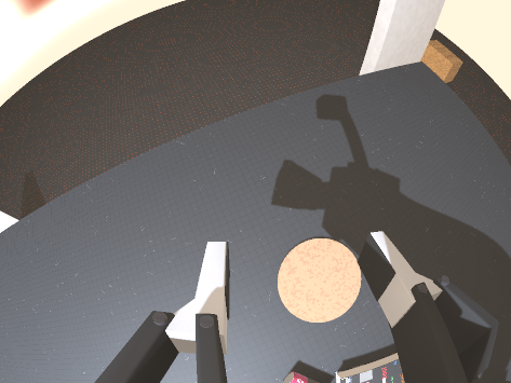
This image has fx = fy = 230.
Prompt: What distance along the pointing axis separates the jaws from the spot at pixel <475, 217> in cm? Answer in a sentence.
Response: The approach-axis offset between the TCP and the spot at pixel <475, 217> is 8.7 cm.

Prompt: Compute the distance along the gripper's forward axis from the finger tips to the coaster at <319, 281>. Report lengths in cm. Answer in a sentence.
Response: The gripper's remaining advance to be level with the coaster at <319, 281> is 7.1 cm.

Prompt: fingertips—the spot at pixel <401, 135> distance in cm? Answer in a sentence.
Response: From the fingertips, the distance to the spot at pixel <401, 135> comes to 32.1 cm.

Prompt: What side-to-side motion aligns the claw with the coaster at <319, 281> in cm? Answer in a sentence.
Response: The sideways correction needed to align the end effector with the coaster at <319, 281> is 5.7 cm right.

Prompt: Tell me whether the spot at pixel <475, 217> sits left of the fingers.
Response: no

